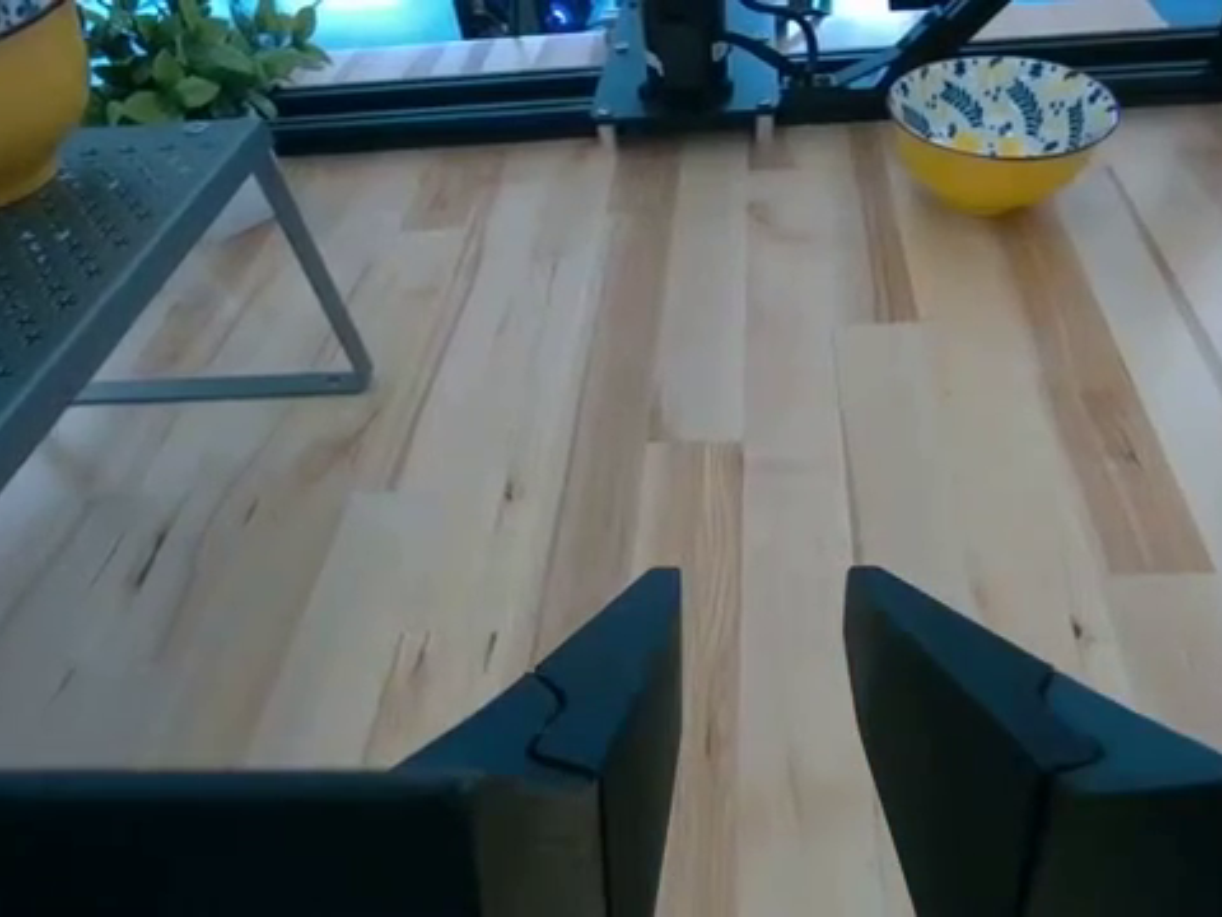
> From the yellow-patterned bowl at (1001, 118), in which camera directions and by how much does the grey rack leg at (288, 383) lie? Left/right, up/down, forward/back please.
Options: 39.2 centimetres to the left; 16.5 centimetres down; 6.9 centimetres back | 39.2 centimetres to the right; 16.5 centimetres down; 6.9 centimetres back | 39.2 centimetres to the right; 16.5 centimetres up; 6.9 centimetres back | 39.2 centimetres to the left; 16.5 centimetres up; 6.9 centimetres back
39.2 centimetres to the left; 16.5 centimetres down; 6.9 centimetres back
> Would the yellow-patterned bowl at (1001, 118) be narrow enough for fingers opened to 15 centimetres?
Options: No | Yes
Yes
